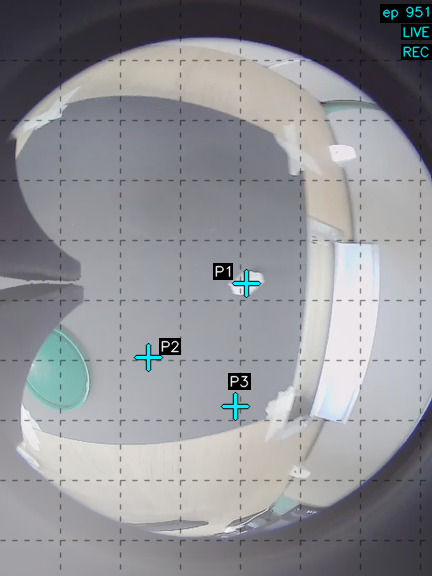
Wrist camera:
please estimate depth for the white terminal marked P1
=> Estimated at 0.238 meters.
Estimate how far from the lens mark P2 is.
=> About 0.217 meters.
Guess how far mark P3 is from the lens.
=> That's 0.271 meters.
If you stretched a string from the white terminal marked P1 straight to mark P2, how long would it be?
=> approx 0.113 meters
